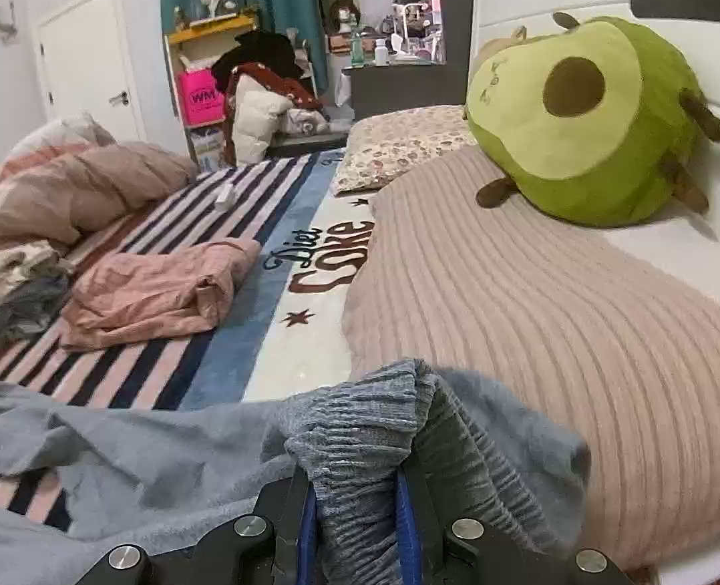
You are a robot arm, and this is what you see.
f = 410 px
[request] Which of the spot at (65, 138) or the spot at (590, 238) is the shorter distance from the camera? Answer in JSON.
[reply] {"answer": "spot at (590, 238)"}
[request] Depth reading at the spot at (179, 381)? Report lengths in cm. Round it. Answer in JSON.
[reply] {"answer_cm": 39}
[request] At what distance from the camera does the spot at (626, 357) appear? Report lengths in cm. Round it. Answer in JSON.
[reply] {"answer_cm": 19}
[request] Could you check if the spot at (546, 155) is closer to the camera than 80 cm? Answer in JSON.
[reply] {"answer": true}
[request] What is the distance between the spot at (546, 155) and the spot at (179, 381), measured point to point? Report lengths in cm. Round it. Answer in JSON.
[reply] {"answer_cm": 46}
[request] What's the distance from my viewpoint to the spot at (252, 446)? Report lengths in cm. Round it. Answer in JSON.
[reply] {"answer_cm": 25}
